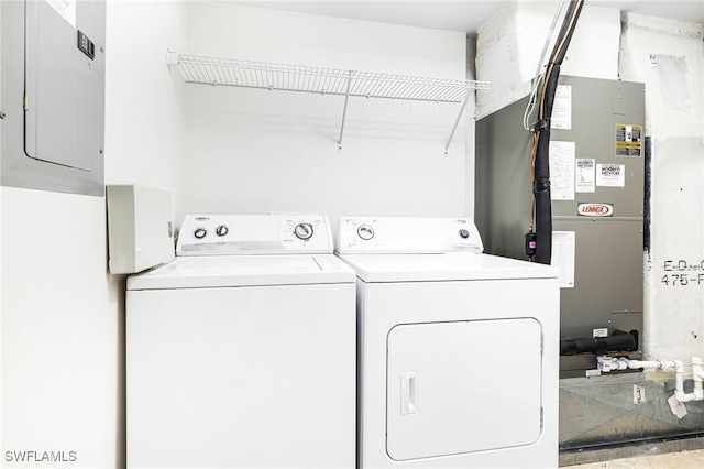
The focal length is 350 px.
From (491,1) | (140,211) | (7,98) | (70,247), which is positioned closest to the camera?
(7,98)

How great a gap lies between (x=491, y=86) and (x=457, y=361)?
1.78 meters

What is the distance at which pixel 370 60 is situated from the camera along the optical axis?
7.60ft

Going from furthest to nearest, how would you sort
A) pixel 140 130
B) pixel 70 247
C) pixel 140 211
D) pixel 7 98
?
pixel 140 130, pixel 140 211, pixel 70 247, pixel 7 98

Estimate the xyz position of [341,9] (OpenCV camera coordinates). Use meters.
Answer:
(-0.06, -1.39, 2.18)

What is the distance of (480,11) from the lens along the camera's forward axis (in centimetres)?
217

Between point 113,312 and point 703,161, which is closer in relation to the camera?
point 113,312

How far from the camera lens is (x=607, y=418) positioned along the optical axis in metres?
2.02

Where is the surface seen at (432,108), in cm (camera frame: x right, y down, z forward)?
(55, -86, 241)

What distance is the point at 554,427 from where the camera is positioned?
54.4 inches

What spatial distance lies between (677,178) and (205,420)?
2820mm

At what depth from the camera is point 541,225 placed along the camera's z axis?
1802 millimetres

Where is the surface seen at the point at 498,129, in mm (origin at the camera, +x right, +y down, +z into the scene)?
(910, -651, 2197)

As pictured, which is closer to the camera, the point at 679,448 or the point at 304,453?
the point at 304,453

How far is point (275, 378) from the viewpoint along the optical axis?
3.81ft

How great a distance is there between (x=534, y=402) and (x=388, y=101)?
6.15 feet

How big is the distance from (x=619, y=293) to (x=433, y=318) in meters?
1.39

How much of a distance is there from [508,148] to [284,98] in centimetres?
140

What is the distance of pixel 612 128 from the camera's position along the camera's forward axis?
6.36 ft

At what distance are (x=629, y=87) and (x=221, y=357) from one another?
2435 millimetres

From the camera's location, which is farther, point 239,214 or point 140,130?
point 239,214

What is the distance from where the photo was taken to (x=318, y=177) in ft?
7.42

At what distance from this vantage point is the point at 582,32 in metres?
2.09
